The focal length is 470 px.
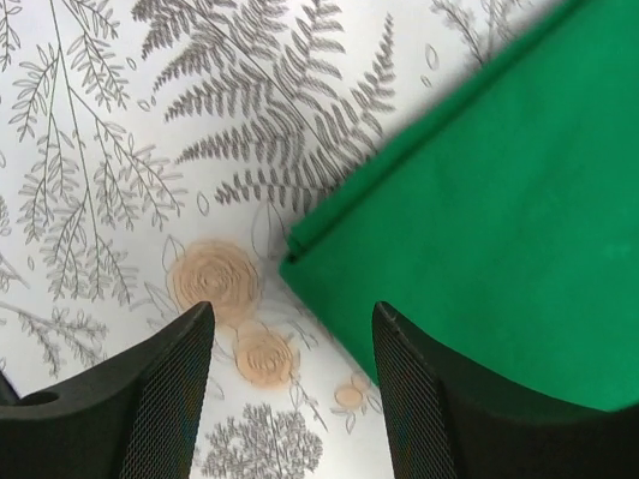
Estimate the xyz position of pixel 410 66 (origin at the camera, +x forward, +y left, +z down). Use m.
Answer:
(0.187, -0.035, -0.067)

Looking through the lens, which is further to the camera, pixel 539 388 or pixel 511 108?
pixel 539 388

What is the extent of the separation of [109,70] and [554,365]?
213 mm

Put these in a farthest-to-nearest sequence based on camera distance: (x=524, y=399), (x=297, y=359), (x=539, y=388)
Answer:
(x=297, y=359), (x=539, y=388), (x=524, y=399)

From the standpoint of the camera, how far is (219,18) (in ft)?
0.60

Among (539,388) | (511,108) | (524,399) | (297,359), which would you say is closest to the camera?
(524,399)

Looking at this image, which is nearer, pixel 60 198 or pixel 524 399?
pixel 524 399

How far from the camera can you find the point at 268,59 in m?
0.19

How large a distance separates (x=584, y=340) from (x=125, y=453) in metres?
0.17

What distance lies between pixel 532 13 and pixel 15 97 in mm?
209

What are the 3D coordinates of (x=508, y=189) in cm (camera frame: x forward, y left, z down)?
(17.6, -6.9, -1.8)

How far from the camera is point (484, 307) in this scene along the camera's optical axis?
0.18m

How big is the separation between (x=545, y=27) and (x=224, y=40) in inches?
4.60

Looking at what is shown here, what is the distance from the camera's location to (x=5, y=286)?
0.678ft

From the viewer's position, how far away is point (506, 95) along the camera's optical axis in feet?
0.55

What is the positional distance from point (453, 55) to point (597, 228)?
0.278ft

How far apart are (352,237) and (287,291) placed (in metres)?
0.04

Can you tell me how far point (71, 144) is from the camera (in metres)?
0.19

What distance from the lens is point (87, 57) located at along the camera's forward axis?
187 mm

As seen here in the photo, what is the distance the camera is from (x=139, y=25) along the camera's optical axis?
0.605ft

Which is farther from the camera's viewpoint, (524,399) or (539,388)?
(539,388)

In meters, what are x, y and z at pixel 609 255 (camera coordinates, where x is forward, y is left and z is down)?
(0.180, -0.108, 0.006)

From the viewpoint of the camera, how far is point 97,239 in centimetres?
20.2
